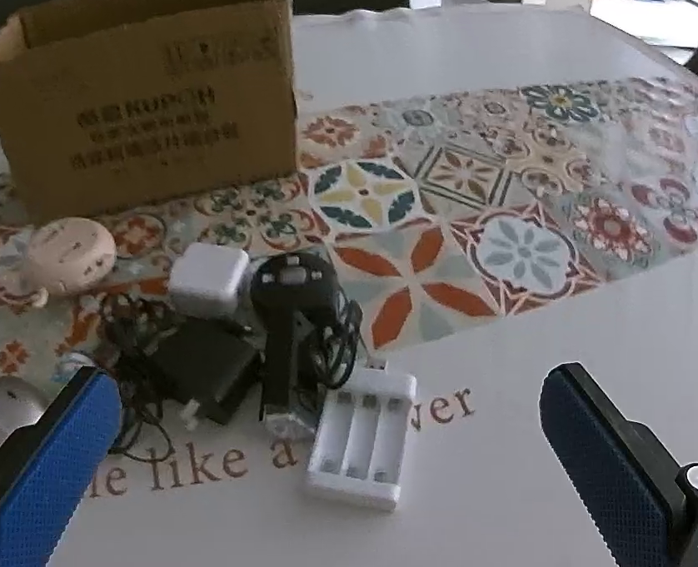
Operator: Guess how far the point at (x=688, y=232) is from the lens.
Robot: 37 centimeters.
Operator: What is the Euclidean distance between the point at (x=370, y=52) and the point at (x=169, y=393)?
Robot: 50 centimeters.
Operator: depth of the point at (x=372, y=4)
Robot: 83 centimeters.
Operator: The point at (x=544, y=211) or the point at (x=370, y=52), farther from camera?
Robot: The point at (x=370, y=52).
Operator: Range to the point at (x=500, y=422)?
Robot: 27 centimeters.
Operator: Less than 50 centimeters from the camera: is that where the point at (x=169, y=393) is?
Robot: Yes.
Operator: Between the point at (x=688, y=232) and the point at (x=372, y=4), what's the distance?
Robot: 70 centimeters.
